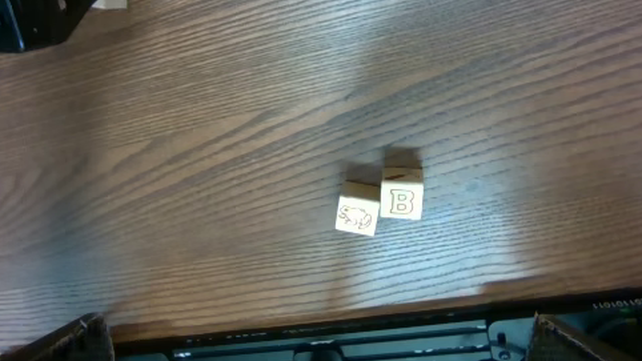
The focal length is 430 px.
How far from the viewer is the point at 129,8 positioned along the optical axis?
0.327 m

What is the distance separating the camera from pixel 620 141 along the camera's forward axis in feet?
0.987

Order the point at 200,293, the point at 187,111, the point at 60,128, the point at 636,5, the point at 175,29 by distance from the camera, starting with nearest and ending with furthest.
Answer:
the point at 636,5 < the point at 175,29 < the point at 187,111 < the point at 60,128 < the point at 200,293

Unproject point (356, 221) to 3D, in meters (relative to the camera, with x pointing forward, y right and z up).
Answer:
(0.328, 0.027, -0.031)

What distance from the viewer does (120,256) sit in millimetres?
423

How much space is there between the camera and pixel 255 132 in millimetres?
348

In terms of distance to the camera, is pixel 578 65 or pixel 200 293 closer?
pixel 578 65

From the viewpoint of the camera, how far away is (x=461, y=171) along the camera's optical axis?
1.080 ft

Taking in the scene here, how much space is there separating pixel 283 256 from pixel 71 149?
8.41 inches

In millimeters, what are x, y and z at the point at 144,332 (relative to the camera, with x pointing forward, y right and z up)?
(457, -188, -162)

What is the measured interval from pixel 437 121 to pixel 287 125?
0.376 feet

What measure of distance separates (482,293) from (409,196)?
4.86 inches

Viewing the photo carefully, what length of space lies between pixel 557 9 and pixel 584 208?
0.477 ft

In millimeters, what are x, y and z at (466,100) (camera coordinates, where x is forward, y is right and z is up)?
(309, 104, 57)

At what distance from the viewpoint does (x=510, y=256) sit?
34.9cm

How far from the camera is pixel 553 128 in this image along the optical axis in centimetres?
30.5

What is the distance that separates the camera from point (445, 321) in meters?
0.364

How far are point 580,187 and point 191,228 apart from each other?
12.64 inches

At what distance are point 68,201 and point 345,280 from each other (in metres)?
0.273

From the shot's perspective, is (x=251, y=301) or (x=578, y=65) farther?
(x=251, y=301)

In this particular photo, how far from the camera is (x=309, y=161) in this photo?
349mm

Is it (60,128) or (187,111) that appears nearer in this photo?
(187,111)

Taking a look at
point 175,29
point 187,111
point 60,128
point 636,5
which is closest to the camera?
point 636,5
